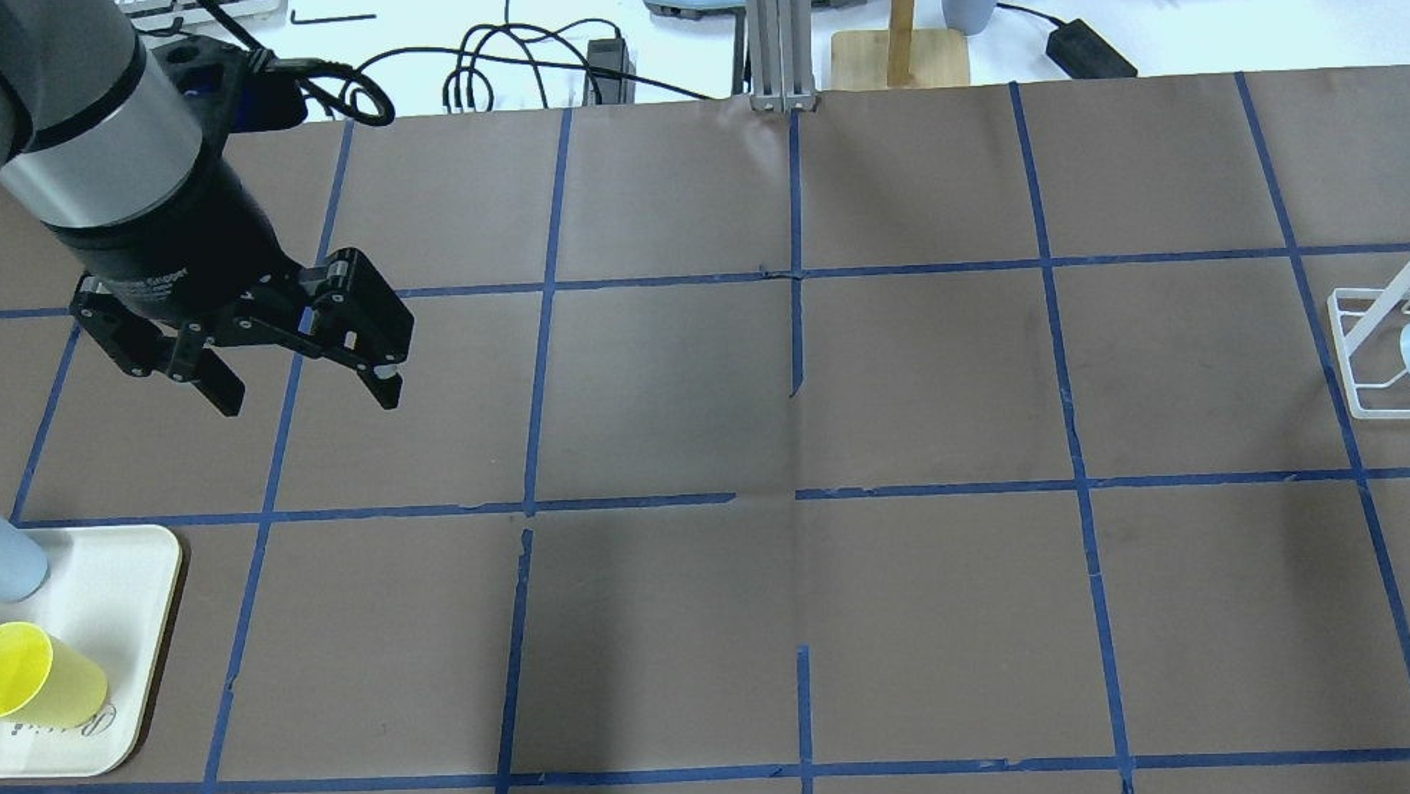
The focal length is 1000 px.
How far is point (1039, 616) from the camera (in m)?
0.828
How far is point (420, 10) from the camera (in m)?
1.286
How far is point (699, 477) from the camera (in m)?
0.897
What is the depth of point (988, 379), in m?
0.919
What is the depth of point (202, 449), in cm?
94.0
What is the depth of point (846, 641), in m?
0.827
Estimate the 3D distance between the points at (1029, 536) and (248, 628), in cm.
67.7
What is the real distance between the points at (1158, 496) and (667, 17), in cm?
84.3
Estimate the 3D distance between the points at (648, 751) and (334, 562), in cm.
33.2
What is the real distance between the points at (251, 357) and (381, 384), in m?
0.541
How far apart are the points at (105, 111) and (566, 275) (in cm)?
63.8
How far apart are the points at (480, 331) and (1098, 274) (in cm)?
60.0
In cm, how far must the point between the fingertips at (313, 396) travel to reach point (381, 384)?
5.3
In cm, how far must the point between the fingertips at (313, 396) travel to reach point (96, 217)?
17.9
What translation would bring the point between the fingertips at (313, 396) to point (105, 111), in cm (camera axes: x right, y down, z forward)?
1.7, -8.1, -19.9
